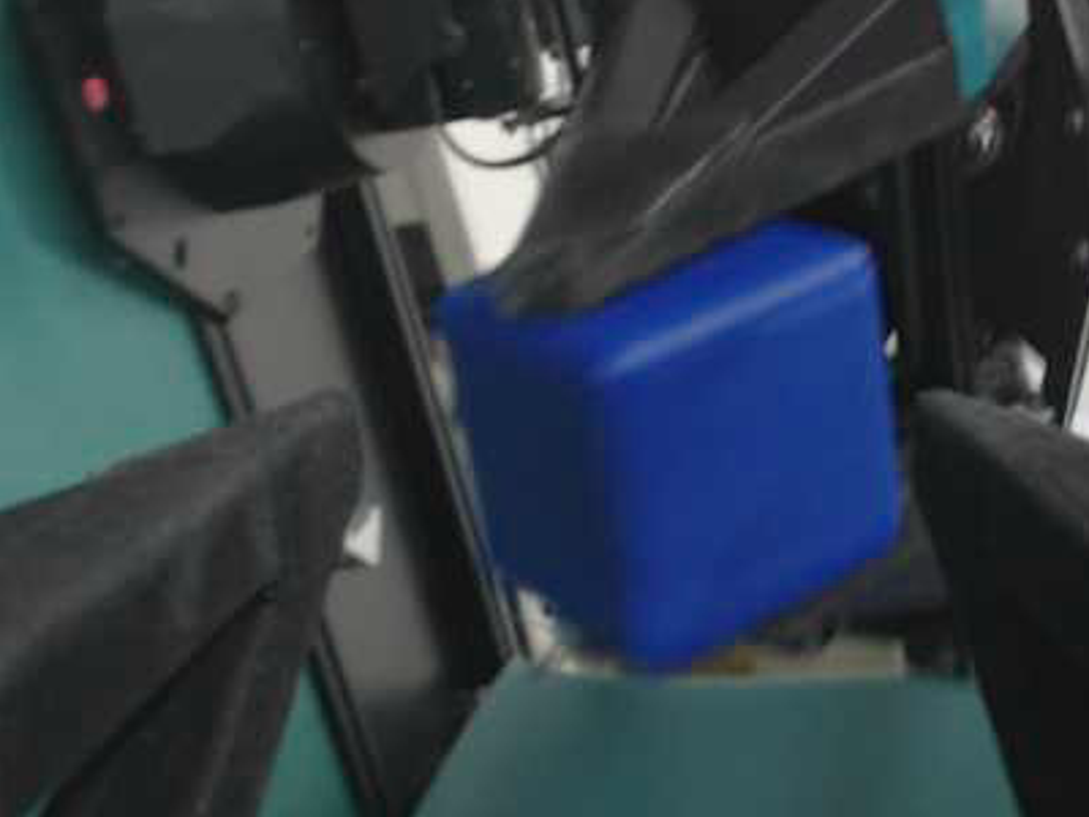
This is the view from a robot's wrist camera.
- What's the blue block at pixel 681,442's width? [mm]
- 50 mm
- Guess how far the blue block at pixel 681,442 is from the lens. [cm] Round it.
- 20 cm
